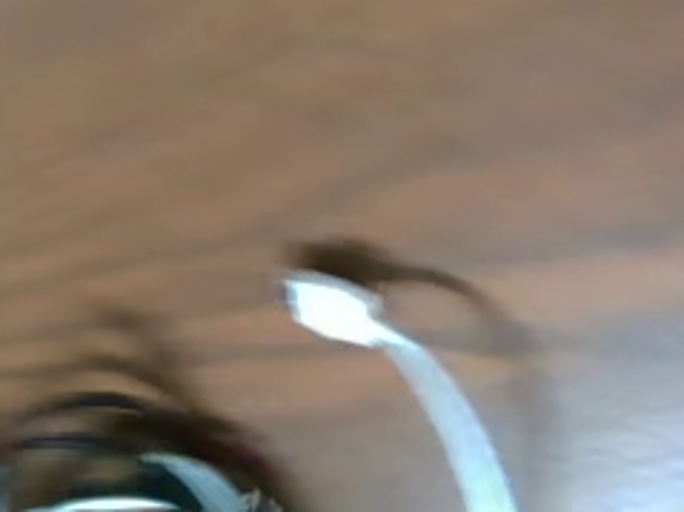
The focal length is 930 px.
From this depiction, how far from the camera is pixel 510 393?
0.725 ft

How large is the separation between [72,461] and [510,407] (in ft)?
0.476

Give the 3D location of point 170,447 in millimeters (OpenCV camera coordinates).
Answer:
(-51, 57, 270)

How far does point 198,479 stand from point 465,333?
3.50 inches

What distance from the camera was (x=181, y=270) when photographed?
10.18 inches

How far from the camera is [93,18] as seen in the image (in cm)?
26.0

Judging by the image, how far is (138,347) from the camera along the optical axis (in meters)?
0.270

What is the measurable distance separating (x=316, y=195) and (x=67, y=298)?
0.312 ft

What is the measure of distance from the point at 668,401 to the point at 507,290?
0.040 m

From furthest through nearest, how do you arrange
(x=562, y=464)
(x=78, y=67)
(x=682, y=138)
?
(x=78, y=67)
(x=562, y=464)
(x=682, y=138)

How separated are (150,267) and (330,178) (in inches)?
2.53

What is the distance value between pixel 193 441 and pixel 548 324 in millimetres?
109

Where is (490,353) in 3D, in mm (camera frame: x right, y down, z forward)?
(33, 22, 222)

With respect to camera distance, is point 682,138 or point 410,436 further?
point 410,436

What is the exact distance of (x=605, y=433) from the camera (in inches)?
8.36

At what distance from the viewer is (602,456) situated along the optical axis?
214 mm

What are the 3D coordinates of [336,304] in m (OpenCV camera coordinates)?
(-0.002, 0.012, 0.238)

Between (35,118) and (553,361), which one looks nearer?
(553,361)

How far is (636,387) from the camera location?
0.208 metres

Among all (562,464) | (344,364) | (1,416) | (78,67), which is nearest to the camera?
(562,464)

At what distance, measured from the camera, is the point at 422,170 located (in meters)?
0.222

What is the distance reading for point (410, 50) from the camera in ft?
0.719

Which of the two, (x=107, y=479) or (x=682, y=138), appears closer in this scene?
(x=682, y=138)
